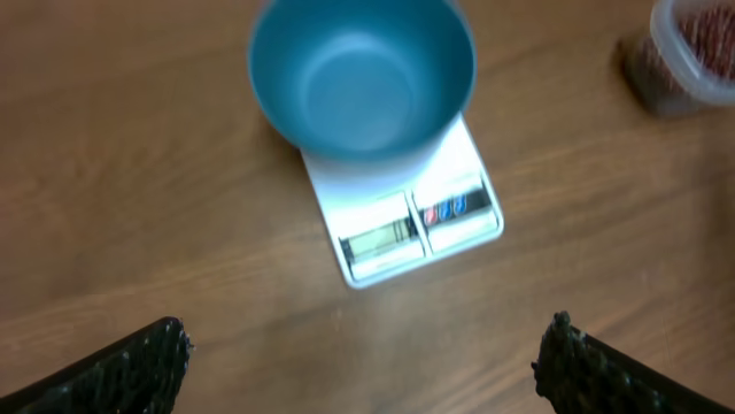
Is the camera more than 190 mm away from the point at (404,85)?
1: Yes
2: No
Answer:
1
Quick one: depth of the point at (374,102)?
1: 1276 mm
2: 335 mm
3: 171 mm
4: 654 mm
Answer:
2
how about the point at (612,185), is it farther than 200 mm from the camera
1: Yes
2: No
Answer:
1
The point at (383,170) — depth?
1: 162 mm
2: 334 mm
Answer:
2
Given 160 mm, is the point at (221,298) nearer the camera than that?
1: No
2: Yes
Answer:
1
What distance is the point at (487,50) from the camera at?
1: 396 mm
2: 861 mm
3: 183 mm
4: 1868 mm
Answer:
1
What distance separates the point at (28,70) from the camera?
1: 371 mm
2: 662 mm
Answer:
1
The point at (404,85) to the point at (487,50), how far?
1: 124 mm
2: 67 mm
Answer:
1
